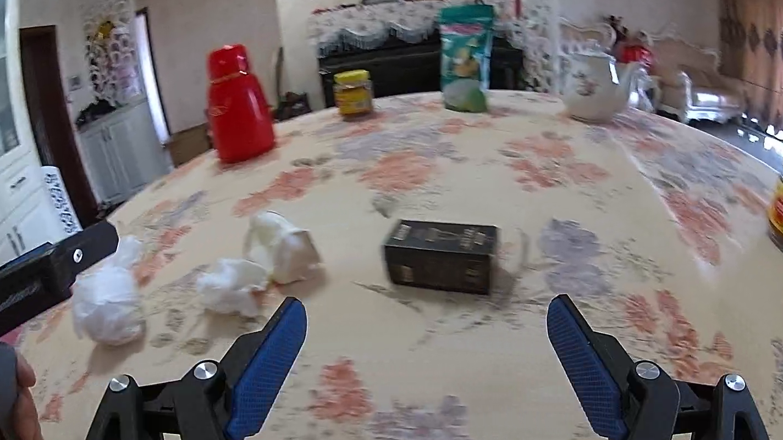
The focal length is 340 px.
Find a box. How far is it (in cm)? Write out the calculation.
Location: (426, 255)
Opposite edges: (383, 250), (496, 261)
Span in pixels = sqrt((496 - 383)^2 + (261 - 250)^2) = 114 px
True span ≈ 8.4 cm
Distance from the camera = focal length * true span / span in pixels = 340 * 8.4 / 114 = 25.1 cm
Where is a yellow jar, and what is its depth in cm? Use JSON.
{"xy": [353, 88], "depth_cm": 71.9}
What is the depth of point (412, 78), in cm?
227.9
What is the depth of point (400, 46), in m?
2.256
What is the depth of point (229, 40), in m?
3.049
